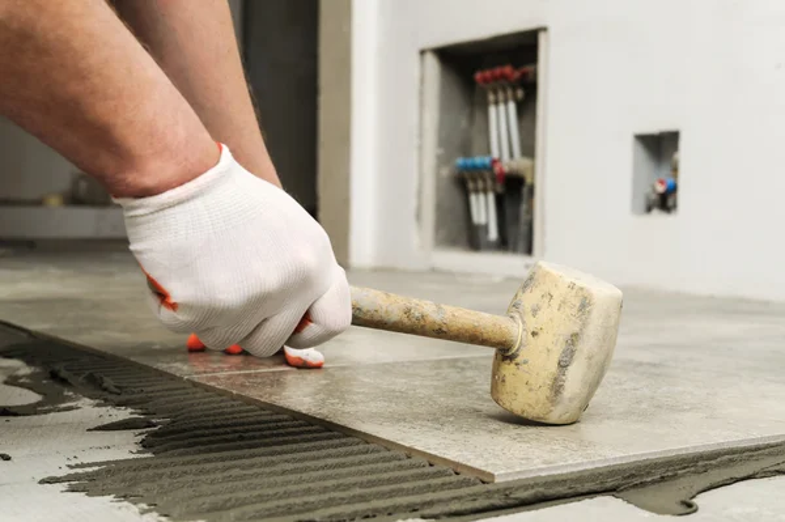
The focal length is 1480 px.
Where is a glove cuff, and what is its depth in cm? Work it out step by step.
Location: (179, 191)
Edges: (126, 213), (234, 162)
Size in the image = sqrt((234 - 126)^2 + (213 - 162)^2) = 119 px
True size ≈ 7.3 cm
Distance = focal length * true size / size in the image = 1480 * 7.3 / 119 = 90.8 cm
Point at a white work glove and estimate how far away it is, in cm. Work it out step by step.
Location: (238, 263)
Edges: (115, 200), (348, 323)
Size in the image = sqrt((348 - 115)^2 + (323 - 200)^2) = 263 px
True size ≈ 16.4 cm
Distance = focal length * true size / size in the image = 1480 * 16.4 / 263 = 92.3 cm
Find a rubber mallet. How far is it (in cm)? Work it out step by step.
Location: (522, 338)
Edges: (352, 309), (611, 353)
Size in the image = sqrt((611 - 352)^2 + (353 - 309)^2) = 263 px
True size ≈ 19.1 cm
Distance = focal length * true size / size in the image = 1480 * 19.1 / 263 = 107.5 cm
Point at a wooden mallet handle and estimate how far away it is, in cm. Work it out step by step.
Location: (432, 319)
Edges: (352, 304), (521, 335)
Size in the image = sqrt((521 - 352)^2 + (335 - 304)^2) = 172 px
True size ≈ 12.1 cm
Distance = focal length * true size / size in the image = 1480 * 12.1 / 172 = 104.1 cm
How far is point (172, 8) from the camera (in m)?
1.176
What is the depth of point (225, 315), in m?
0.930
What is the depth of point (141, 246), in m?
0.903
